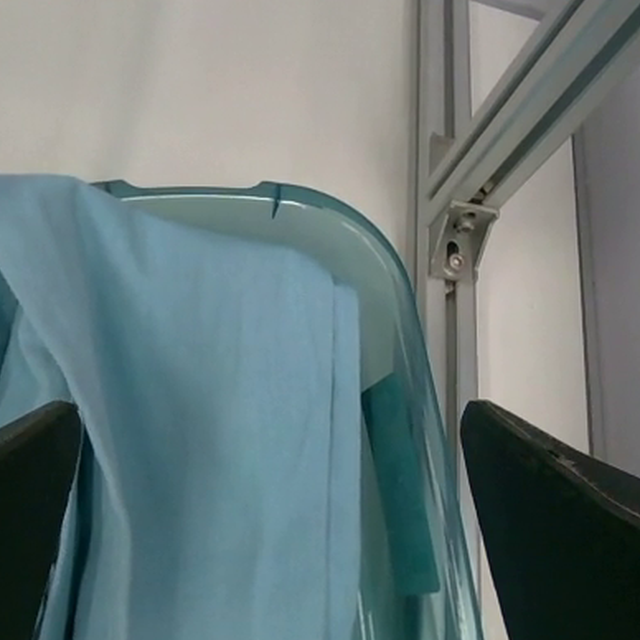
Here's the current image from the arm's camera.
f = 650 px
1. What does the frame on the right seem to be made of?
Metal, probably aluminium
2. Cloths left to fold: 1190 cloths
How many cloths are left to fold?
There are 1190 cloths left to fold.
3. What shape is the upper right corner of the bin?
Rounded
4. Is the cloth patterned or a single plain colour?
Plain, with no pattern
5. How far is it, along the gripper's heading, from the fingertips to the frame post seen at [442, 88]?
397 mm
